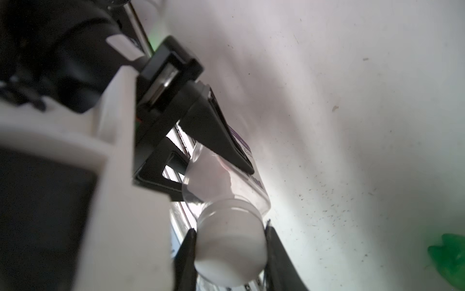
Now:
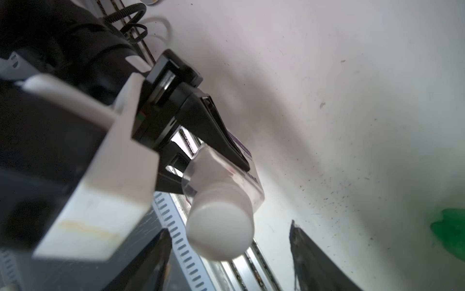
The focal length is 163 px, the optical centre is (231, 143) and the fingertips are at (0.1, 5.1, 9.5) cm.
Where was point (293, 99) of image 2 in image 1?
[303, 98]
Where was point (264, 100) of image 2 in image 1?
[270, 95]
